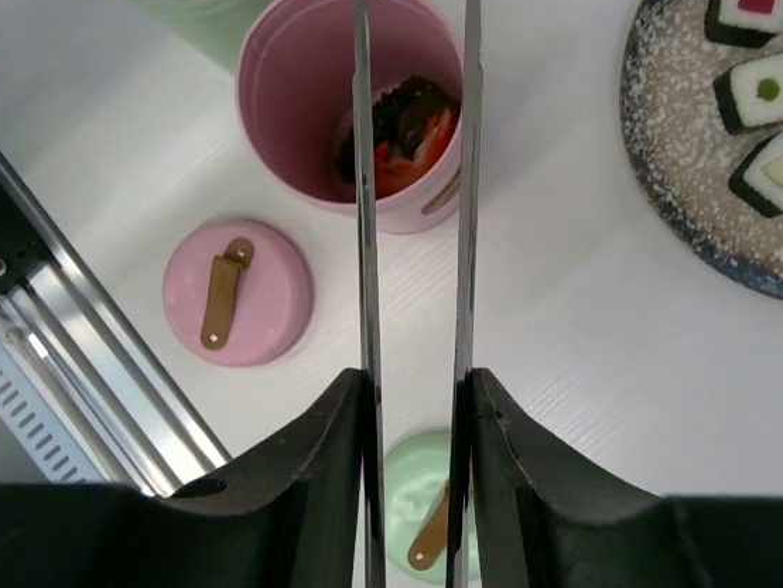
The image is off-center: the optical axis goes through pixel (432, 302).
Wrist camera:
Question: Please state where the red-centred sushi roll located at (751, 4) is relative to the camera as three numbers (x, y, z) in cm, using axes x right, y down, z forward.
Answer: (19.5, -18.2, 33.5)

